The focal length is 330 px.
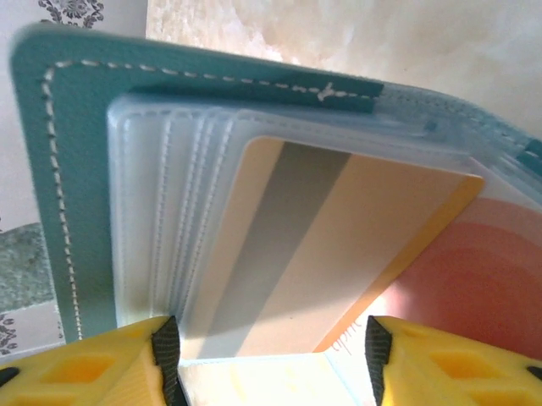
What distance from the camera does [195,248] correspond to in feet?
0.25

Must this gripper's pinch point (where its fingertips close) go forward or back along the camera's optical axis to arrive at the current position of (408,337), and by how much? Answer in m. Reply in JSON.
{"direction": "back", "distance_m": 0.018}

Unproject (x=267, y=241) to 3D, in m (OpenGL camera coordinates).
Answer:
(-0.001, -0.008, -0.080)

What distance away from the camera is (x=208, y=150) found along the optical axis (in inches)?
2.41

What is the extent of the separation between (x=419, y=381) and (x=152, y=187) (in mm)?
63

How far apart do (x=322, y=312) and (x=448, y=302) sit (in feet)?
0.13

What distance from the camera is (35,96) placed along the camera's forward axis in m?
0.05

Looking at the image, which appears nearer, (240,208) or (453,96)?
(240,208)

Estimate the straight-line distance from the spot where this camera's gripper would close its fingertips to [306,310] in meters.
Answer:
0.02

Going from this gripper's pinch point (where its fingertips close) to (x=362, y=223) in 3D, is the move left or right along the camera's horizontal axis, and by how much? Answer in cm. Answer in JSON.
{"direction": "right", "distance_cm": 2.1}

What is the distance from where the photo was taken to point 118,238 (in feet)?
0.24

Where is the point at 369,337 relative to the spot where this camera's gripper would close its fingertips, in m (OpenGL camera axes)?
(0.026, 0.000, 0.003)

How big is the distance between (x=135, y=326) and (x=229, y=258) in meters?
0.03

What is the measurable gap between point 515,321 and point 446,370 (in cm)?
2.5

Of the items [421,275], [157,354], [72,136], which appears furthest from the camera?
[421,275]

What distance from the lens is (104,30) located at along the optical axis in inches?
17.49

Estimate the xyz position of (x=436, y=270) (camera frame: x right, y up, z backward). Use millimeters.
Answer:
(49, -19, -98)

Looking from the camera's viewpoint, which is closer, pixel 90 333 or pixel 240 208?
pixel 240 208

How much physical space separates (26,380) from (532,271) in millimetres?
110

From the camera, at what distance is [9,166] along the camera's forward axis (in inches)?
18.11

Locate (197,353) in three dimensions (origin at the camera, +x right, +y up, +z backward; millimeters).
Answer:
(-24, -49, -110)

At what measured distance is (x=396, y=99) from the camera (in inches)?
2.67

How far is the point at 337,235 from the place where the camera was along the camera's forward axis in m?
0.08

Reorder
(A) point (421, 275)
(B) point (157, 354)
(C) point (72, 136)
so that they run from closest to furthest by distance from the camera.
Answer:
(C) point (72, 136) → (B) point (157, 354) → (A) point (421, 275)

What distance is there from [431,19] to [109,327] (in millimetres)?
130

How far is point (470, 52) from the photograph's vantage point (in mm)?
89
